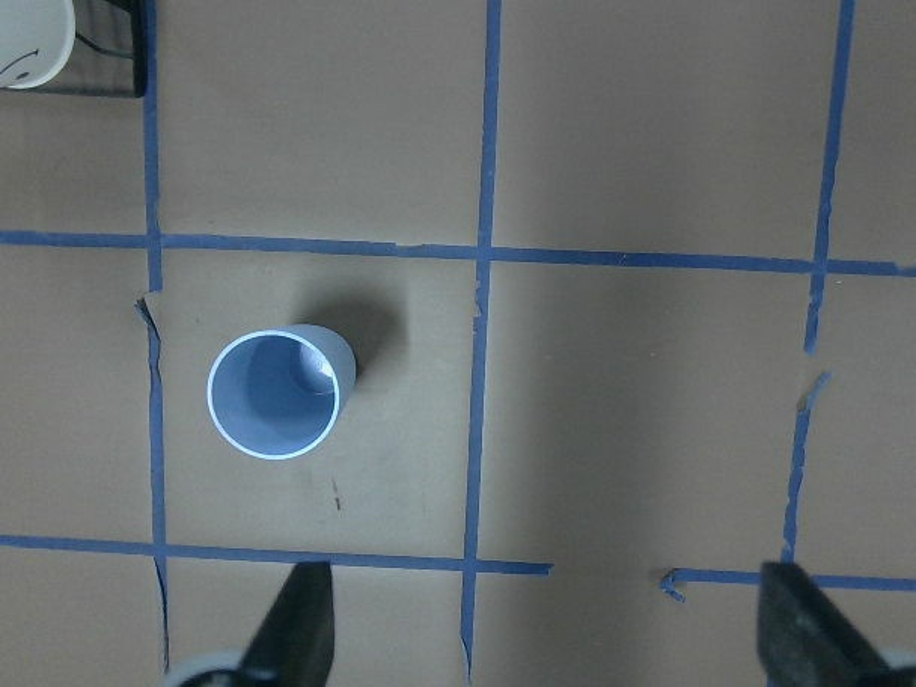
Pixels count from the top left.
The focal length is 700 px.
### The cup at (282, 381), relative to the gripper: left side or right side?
left

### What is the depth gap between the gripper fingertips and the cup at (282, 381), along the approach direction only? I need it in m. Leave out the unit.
0.357

